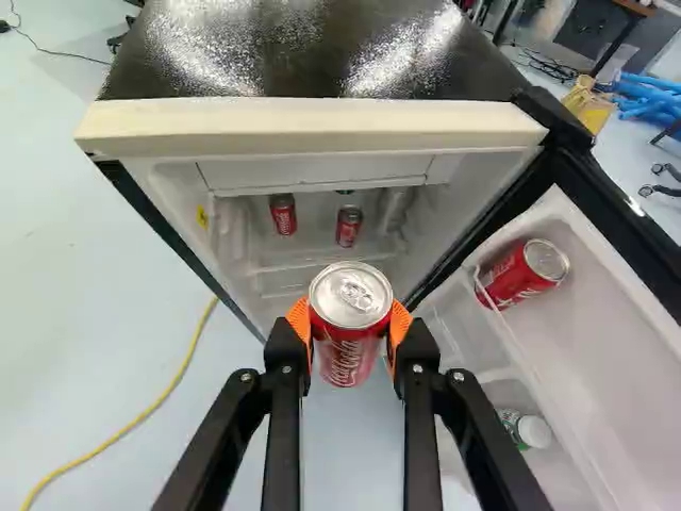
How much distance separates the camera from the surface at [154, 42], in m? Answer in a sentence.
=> The distance between the lens and the surface at [154, 42] is 0.268 m.
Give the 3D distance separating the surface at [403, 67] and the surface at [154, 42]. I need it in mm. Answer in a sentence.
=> The distance separating the surface at [403, 67] and the surface at [154, 42] is roughly 278 mm.
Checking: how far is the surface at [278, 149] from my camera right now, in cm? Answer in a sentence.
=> The z-distance from the camera to the surface at [278, 149] is 22.8 cm.
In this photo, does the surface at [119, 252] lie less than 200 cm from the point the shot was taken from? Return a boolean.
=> True
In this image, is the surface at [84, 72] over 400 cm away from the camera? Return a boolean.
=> False
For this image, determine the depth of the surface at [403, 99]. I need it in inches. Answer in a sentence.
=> Seen from the camera, the surface at [403, 99] lies at a depth of 10.4 in.
